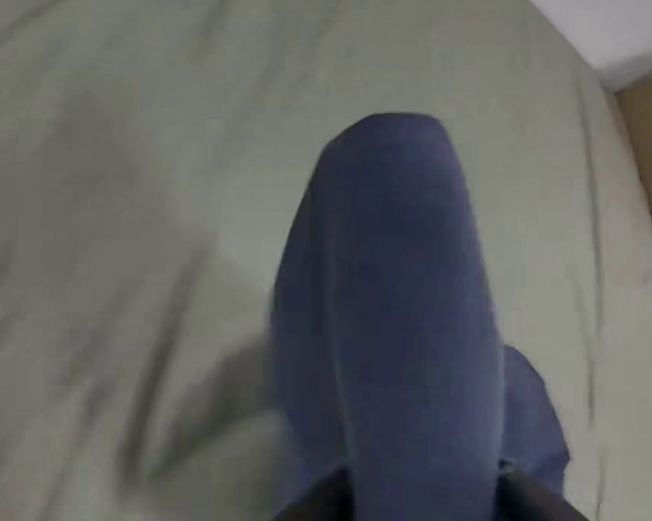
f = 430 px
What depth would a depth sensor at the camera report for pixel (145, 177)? 26.1 cm
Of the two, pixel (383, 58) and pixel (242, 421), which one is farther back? Pixel (383, 58)
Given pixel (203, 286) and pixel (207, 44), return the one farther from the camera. Pixel (207, 44)
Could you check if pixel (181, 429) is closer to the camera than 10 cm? Nope
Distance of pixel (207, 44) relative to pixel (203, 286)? 19.8 cm
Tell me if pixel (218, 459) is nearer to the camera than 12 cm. Nope
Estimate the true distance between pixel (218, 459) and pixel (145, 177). 17.3 cm
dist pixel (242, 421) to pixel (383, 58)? 37.9 cm
